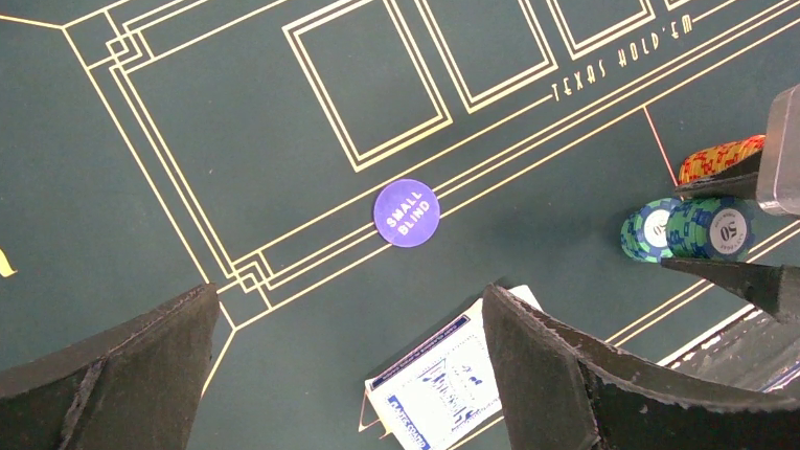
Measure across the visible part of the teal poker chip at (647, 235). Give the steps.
Real size: about 4.3 cm
Edge pixels: (644, 261), (652, 201)
Size in the image = sqrt((652 - 644)^2 + (261 - 201)^2) = 61 px
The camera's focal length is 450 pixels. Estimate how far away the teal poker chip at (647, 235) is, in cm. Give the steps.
Distance from the camera = focal length * real size / size in the image = 450 * 4.3 / 61 = 31.7 cm
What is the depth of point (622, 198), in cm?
34.5
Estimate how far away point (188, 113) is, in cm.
29.0
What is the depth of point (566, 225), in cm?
33.8
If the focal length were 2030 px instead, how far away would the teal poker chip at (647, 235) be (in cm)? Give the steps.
Distance from the camera = focal length * real size / size in the image = 2030 * 4.3 / 61 = 143.1 cm
